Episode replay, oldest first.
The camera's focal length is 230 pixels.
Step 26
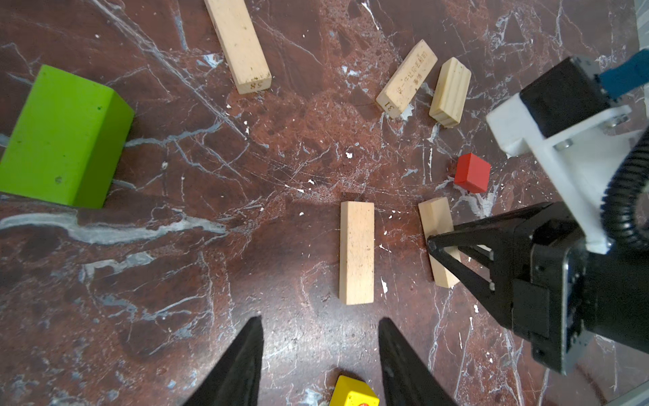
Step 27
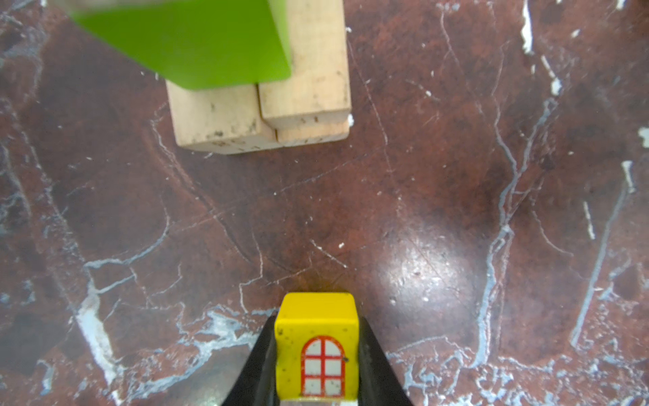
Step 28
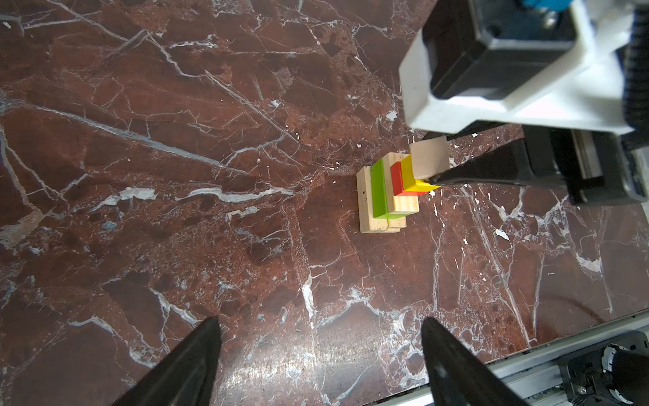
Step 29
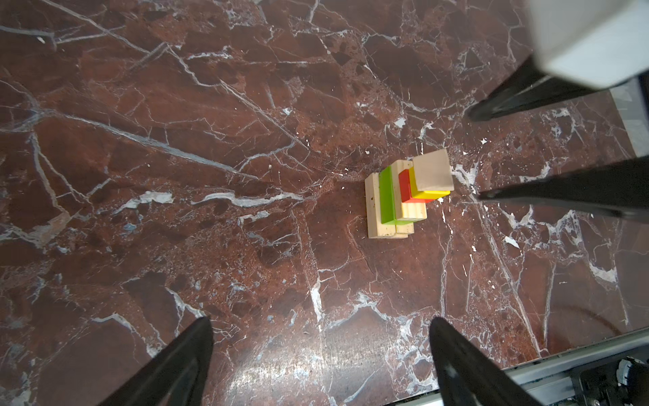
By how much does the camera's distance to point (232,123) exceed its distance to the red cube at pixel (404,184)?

Roughly 56 mm

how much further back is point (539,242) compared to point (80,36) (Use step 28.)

Roughly 116 mm

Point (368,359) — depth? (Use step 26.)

Roughly 194 mm

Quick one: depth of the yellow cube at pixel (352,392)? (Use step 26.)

Roughly 167 mm

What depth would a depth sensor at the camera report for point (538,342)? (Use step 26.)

Roughly 124 mm

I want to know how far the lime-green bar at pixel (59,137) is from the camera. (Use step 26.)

Roughly 115 mm

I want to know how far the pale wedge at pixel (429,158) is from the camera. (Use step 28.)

Roughly 188 mm

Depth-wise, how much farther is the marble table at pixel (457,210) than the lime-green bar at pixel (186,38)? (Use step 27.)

Roughly 52 mm

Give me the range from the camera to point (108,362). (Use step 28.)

Roughly 203 mm

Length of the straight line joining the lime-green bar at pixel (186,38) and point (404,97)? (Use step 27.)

Roughly 75 mm

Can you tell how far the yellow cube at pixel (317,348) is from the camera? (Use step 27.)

Roughly 78 mm

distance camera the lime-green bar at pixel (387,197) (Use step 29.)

Roughly 264 mm

